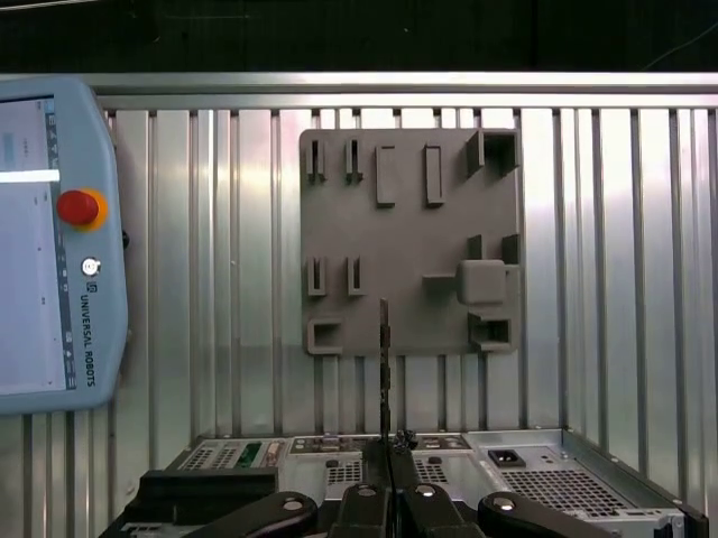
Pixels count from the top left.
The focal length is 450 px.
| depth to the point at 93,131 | 38 centimeters |
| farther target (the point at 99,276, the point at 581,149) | the point at 581,149 |
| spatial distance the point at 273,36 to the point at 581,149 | 107 centimeters |
